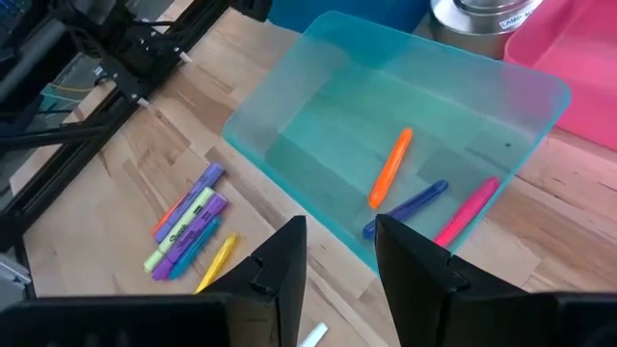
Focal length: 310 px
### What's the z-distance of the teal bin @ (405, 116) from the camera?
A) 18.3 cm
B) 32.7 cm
B

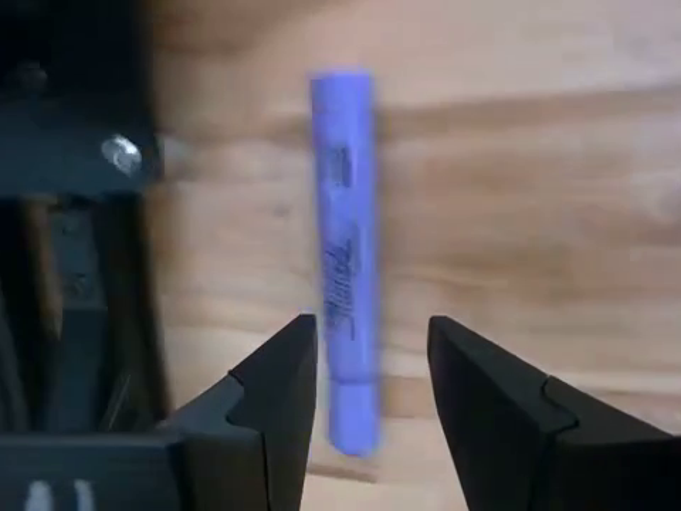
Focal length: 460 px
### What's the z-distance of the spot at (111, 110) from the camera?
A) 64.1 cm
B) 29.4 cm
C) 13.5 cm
C

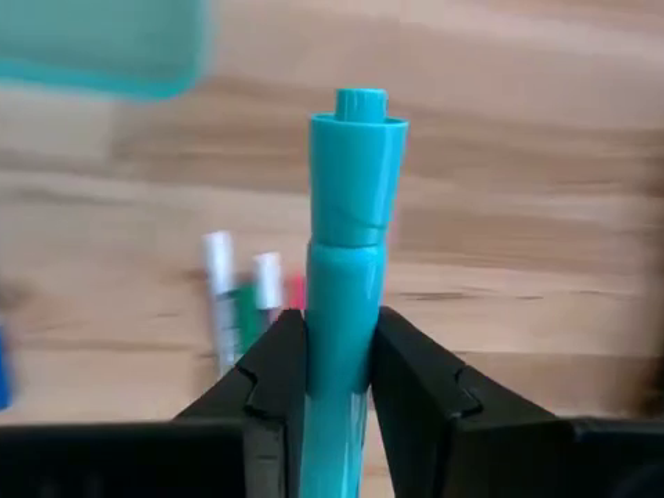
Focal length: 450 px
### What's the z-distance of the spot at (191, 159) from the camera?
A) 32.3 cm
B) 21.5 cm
B

